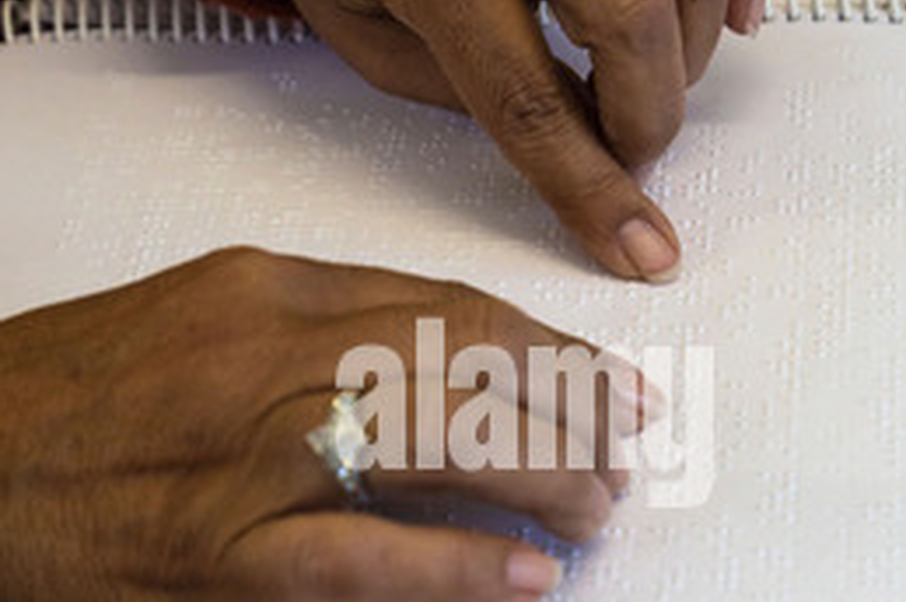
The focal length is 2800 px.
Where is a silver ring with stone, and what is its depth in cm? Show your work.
Location: (344, 446)
Edges: (337, 397), (358, 505)
Size in the image = √((358 − 337)² + (505 − 397)²) = 110 px
Real size ≈ 2.0 cm
Distance from the camera = focal length × real size ÷ size in the image = 2800 × 2.0 ÷ 110 = 50.9 cm
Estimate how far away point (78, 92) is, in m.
0.634
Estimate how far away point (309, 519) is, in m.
0.504
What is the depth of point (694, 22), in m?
0.578
